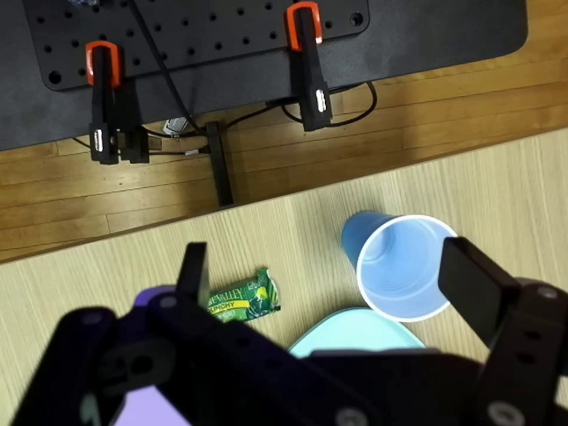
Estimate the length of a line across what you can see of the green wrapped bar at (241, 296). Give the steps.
Physical size ≈ 4.2 cm
Endpoints: (235, 284), (253, 319)
Size in the image = sqrt((253 - 235)^2 + (319 - 284)^2) = 39 px
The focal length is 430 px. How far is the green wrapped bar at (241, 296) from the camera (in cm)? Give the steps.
Distance from the camera = focal length * physical size / size in the image = 430 * 4.2 / 39 = 46.3 cm
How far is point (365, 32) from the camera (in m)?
0.411
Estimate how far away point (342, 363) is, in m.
0.091
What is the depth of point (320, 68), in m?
0.377
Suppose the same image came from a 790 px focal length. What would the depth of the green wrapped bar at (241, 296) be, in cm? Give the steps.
Distance from the camera = focal length * physical size / size in the image = 790 * 4.2 / 39 = 85.1 cm
